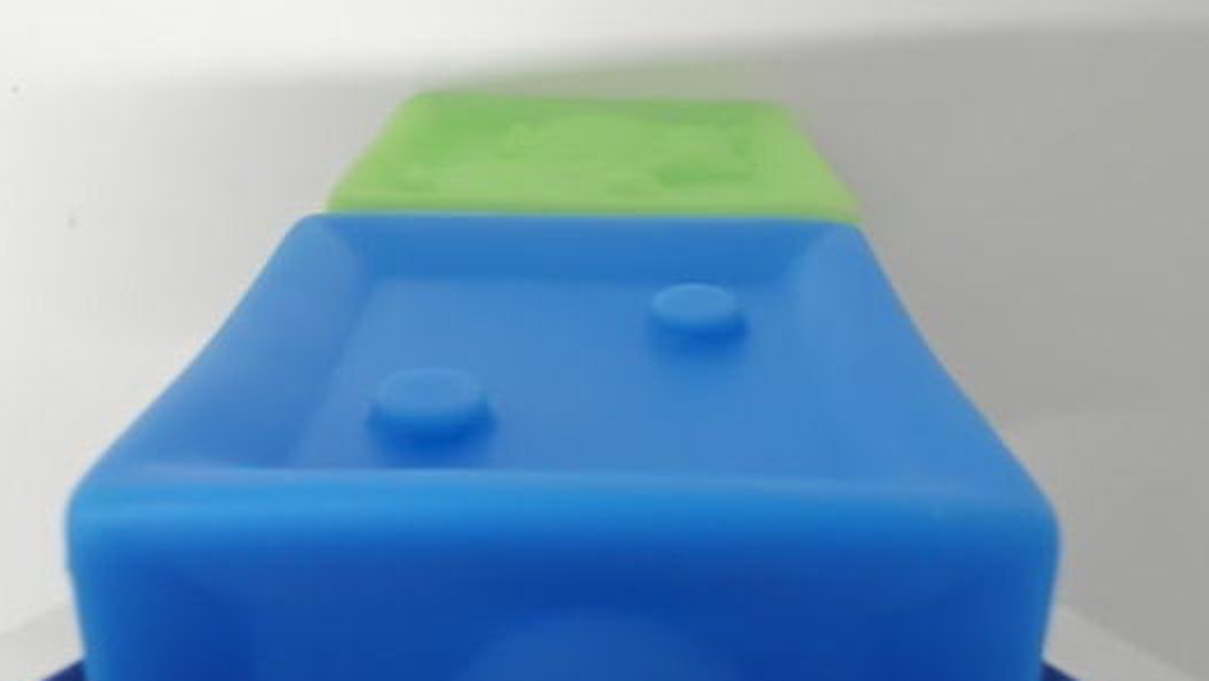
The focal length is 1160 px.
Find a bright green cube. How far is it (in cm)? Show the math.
Position in the image: (458, 150)
Edge pixels: (367, 152), (825, 162)
Size in the image = sqrt((825 - 367)**2 + (162 - 152)**2) = 458 px
True size ~ 5.1 cm
Distance = focal length * true size / size in the image = 1160 * 5.1 / 458 = 12.9 cm
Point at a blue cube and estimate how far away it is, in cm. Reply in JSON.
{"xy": [529, 493], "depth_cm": 6.9}
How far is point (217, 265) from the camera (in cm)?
16.7
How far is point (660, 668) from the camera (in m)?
0.071
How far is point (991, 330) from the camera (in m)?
0.170
